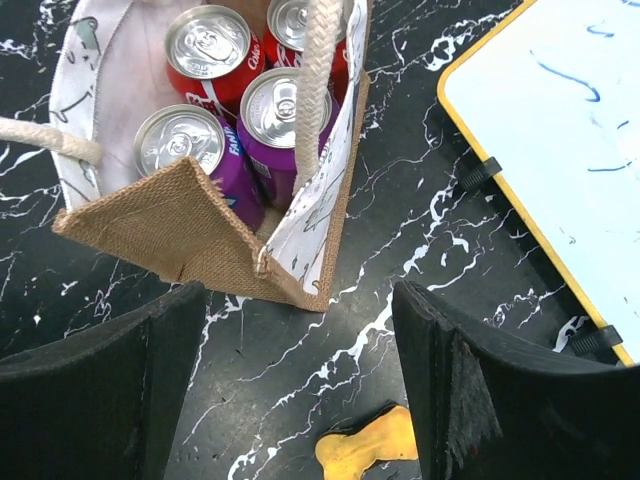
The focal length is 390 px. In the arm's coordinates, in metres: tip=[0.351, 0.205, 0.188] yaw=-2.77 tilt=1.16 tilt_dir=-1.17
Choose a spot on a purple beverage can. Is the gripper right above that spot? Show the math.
Purple beverage can: pixel (178, 132)
Going straight down, the gripper lands at: (316, 324)
Offset right in the picture: about -0.076 m
Offset up in the picture: about 0.100 m
Picture right, in the arm's axes = (cos(yaw), sin(yaw)) = (cos(-2.77), sin(-2.77)) = (-0.932, -0.363)
Picture up, in the arm's axes = (-sin(yaw), cos(yaw)) = (0.363, -0.932)
Move = offset right * picture right + offset up * picture up = -0.076 * (-0.932, -0.363) + 0.100 * (0.363, -0.932) = (0.107, -0.066) m
Target = tip + move = (0.351, 0.205) + (0.107, -0.066) = (0.458, 0.139) m
Length of the move = sqrt(0.107^2 + (-0.066)^2) = 0.126 m
Lined up (within 0.02 m)? 0.126 >= 0.02, so no
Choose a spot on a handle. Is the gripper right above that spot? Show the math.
Handle: pixel (327, 17)
Going straight down, the gripper lands at: (316, 324)
Offset right in the picture: about 0.012 m
Offset up in the picture: about 0.073 m
Picture right, in the arm's axes = (cos(yaw), sin(yaw)) = (cos(-2.77), sin(-2.77)) = (-0.932, -0.363)
Picture up, in the arm's axes = (-sin(yaw), cos(yaw)) = (0.363, -0.932)
Move = offset right * picture right + offset up * picture up = 0.012 * (-0.932, -0.363) + 0.073 * (0.363, -0.932) = (0.015, -0.072) m
Target = tip + move = (0.351, 0.205) + (0.015, -0.072) = (0.366, 0.133) m
Length of the move = sqrt(0.015^2 + (-0.072)^2) = 0.074 m
Lined up (within 0.02 m)? 0.074 >= 0.02, so no
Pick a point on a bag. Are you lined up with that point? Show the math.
Bag: pixel (167, 222)
Going straight down, the gripper lands at: (316, 324)
Offset right in the picture: about -0.081 m
Offset up in the picture: about 0.050 m
Picture right, in the arm's axes = (cos(yaw), sin(yaw)) = (cos(-2.77), sin(-2.77)) = (-0.932, -0.363)
Picture up, in the arm's axes = (-sin(yaw), cos(yaw)) = (0.363, -0.932)
Move = offset right * picture right + offset up * picture up = -0.081 * (-0.932, -0.363) + 0.050 * (0.363, -0.932) = (0.094, -0.017) m
Target = tip + move = (0.351, 0.205) + (0.094, -0.017) = (0.445, 0.188) m
Length of the move = sqrt(0.094^2 + (-0.017)^2) = 0.096 m
Lined up (within 0.02 m)? 0.096 >= 0.02, so no
